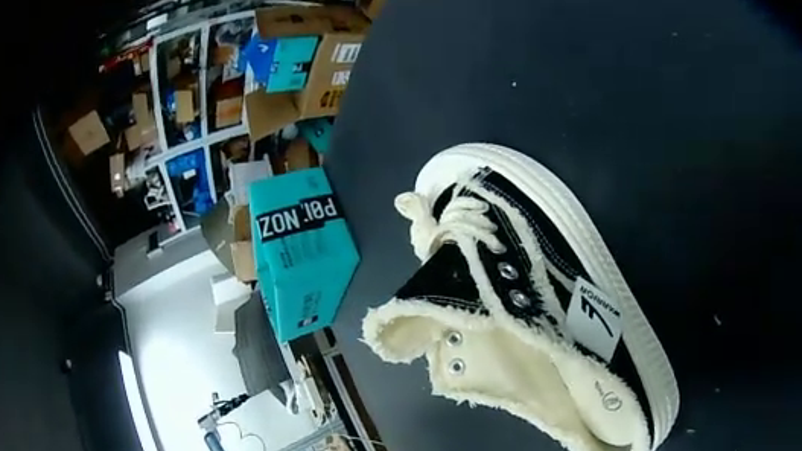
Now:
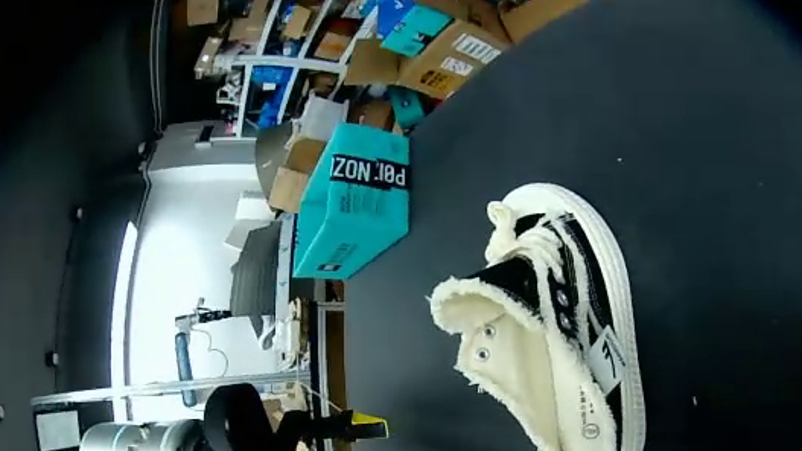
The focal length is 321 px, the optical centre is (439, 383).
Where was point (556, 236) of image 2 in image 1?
[478, 201]
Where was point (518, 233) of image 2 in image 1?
[437, 217]
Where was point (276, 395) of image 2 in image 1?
out of view
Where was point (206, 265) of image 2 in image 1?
[207, 360]
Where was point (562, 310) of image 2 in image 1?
[511, 286]
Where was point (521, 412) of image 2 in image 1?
[525, 410]
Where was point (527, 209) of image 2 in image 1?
[439, 185]
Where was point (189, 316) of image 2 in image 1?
[209, 414]
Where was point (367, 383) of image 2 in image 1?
[389, 415]
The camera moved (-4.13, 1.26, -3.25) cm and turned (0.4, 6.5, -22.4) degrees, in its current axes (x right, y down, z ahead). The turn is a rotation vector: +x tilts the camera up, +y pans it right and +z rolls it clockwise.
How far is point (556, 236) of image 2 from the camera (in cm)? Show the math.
Match in image 1: (478, 201)
Lens distortion: too large to triangulate
Depth ≈ 20.3 cm
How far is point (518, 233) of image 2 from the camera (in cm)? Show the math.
Match in image 1: (437, 217)
Lens distortion: too large to triangulate
Depth ≈ 23.0 cm
